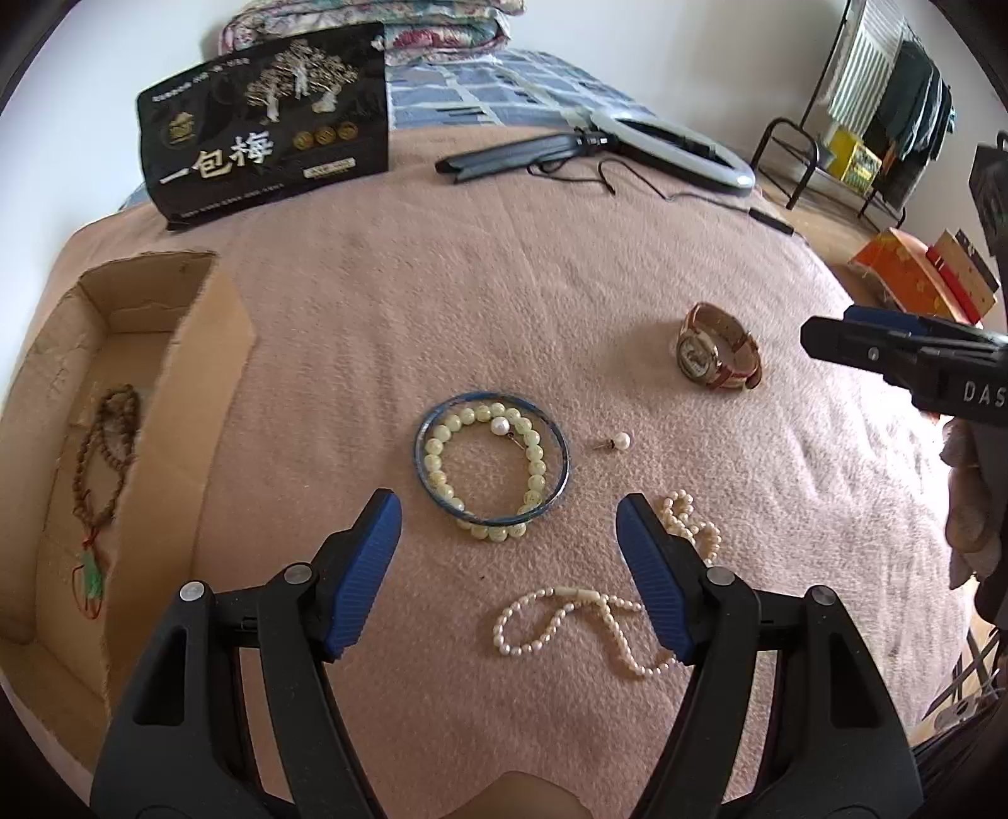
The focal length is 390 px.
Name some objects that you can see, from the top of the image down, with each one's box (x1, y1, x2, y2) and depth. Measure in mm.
- wristwatch: [673, 302, 762, 389], 198 mm
- pearl necklace: [423, 402, 547, 542], 179 mm
- pearl necklace: [492, 490, 721, 679], 168 mm

